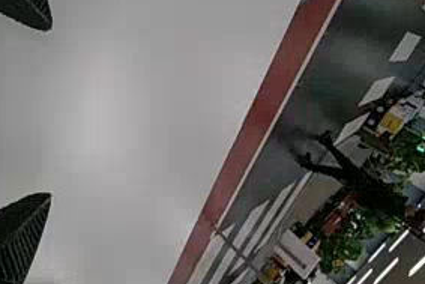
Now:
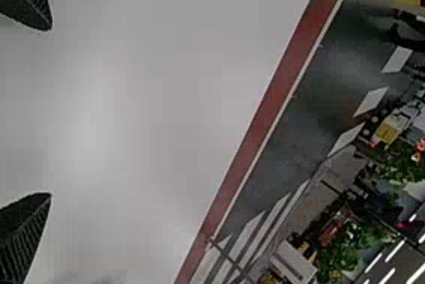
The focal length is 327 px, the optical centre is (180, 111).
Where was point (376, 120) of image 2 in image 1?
[381, 110]
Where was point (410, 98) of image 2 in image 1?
[417, 88]
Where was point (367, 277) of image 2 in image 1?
[370, 266]
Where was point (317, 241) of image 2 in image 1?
[321, 230]
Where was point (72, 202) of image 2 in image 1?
[76, 167]
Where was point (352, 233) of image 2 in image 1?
[355, 223]
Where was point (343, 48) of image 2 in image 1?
[348, 36]
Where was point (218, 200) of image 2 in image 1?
[222, 188]
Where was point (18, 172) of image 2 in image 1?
[21, 131]
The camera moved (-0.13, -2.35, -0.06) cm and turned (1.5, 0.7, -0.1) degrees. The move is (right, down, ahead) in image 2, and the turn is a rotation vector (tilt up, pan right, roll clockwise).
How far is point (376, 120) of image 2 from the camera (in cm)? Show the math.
Match in image 1: (381, 110)
Lens distortion: small
Without the rotation = (381, 110) rotated by (-1.5, -0.7, 0.1) degrees = (376, 119)
Shift in y = 119 − 120 = -1 px, too small to triangulate
Depth ≈ 804.2 cm
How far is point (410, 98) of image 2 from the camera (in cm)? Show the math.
Match in image 1: (417, 88)
Lens distortion: small
Without the rotation = (417, 88) rotated by (-1.5, -0.7, 0.1) degrees = (411, 97)
Shift in x = 411 − 410 = 1 px, too small to triangulate
Depth ≈ 993.6 cm
